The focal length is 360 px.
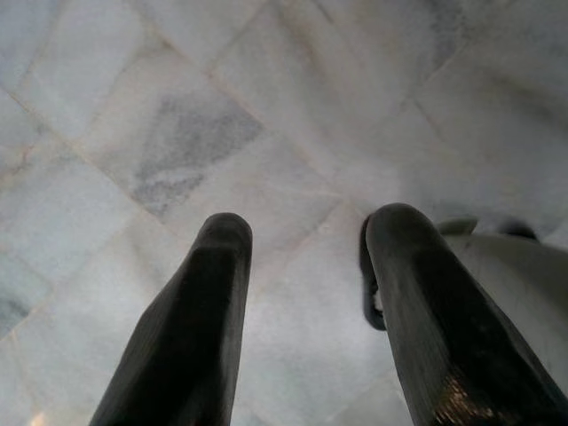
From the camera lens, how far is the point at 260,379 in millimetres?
641

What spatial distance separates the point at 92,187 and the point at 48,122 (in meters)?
0.139

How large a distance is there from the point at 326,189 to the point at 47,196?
497 millimetres

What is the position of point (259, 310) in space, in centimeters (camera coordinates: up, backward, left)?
(-17.2, -63.2, 4.8)

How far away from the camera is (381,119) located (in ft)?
1.930

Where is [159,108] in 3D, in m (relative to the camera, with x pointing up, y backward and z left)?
(0.176, -0.614, 0.217)

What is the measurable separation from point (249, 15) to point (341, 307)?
0.509m

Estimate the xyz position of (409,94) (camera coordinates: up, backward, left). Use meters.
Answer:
(0.190, -0.584, -0.198)

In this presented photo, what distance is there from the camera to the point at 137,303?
0.643 meters

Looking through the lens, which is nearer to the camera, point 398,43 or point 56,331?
point 398,43

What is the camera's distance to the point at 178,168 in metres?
0.618

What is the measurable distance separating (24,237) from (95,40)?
37.5 cm

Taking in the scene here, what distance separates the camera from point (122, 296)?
0.645 metres

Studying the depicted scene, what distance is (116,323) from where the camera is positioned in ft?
2.134

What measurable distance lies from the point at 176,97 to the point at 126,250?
28.1 cm

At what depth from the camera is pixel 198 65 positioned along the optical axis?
23.74 inches

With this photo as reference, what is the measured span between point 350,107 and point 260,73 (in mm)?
158

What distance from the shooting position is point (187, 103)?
1.998 ft

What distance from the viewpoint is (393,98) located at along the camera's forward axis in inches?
23.05
